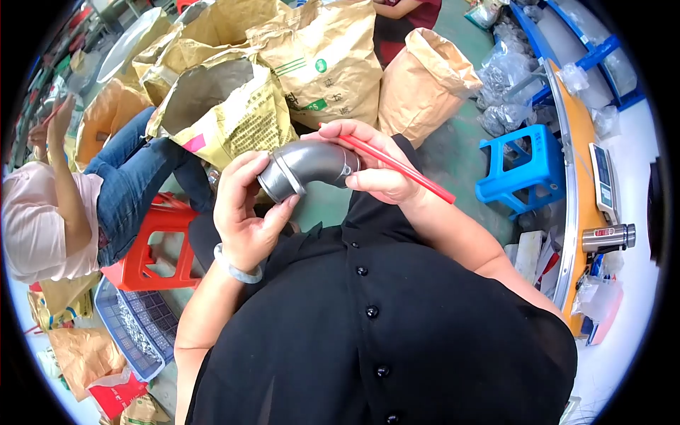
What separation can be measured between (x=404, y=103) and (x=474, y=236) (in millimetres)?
597

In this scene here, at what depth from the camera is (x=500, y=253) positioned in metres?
0.259

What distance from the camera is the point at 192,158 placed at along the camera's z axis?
52.9cm

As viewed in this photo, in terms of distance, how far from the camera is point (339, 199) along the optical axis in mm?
982

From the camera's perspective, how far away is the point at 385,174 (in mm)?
211

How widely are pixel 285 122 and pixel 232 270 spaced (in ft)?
1.617

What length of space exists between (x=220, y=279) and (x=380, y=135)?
0.242 metres

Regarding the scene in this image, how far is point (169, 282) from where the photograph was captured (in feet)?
2.294

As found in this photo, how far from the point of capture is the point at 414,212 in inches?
10.23

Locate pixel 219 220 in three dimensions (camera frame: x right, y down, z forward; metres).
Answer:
(-0.105, 0.008, 0.184)

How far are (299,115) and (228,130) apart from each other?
0.361 m

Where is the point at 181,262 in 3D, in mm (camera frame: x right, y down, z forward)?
(-602, 199, 696)

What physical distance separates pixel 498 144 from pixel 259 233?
1.206 meters

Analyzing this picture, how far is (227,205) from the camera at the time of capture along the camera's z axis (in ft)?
0.582

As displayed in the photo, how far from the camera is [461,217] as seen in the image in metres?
0.261

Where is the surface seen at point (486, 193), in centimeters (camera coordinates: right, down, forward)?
(83.6, -10.5, 96.0)

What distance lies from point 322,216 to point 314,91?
517mm

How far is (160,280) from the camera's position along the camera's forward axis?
0.700 meters
